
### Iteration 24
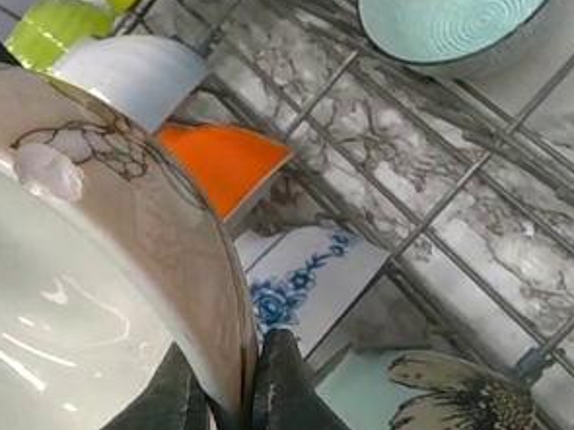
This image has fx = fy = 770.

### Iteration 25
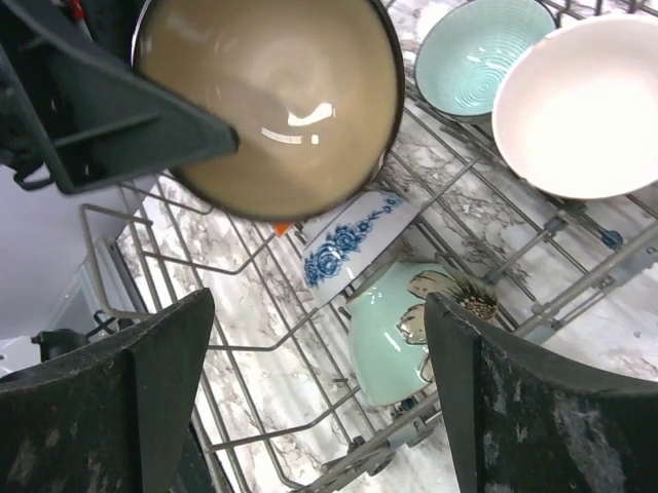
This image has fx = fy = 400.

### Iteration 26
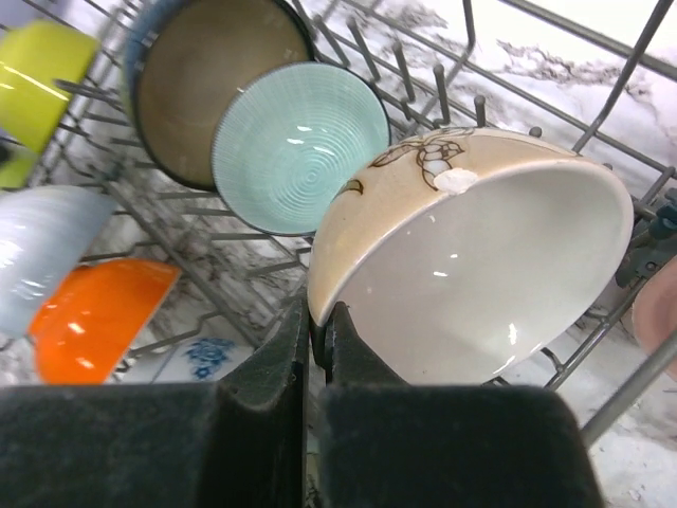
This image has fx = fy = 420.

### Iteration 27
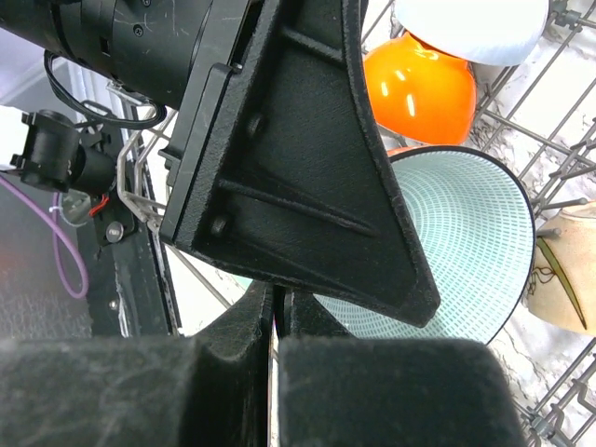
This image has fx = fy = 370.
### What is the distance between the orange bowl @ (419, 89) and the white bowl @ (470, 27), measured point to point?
Somewhere around 0.05 m.

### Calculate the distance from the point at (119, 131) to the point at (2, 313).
Estimated: 0.35 m.

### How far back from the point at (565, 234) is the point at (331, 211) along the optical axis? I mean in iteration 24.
Approximately 0.08 m.

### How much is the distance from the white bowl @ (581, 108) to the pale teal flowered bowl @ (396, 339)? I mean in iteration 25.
Estimated: 0.22 m.

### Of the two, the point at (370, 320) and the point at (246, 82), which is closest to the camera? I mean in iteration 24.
The point at (370, 320) sits closer.

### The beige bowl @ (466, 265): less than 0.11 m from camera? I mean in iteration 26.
No

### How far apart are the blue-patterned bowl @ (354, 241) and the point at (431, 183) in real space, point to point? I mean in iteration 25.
I get 0.16 m.

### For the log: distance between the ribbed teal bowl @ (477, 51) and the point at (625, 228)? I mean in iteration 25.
~0.19 m

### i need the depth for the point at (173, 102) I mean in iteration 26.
About 0.25 m.

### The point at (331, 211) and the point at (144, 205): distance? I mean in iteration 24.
About 0.36 m apart.

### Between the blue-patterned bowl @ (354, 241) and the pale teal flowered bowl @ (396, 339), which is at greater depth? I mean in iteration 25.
The blue-patterned bowl sits farther back.

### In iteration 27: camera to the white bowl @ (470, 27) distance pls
It's about 0.26 m away.

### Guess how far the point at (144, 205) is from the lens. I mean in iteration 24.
About 0.11 m from the camera.

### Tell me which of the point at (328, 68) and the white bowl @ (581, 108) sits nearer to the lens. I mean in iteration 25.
The point at (328, 68) is closest.

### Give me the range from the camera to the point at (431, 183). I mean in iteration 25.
Close to 0.41 m.

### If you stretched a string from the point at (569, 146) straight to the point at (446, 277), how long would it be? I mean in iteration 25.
~0.15 m

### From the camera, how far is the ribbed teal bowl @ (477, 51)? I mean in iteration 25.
It's about 0.36 m away.

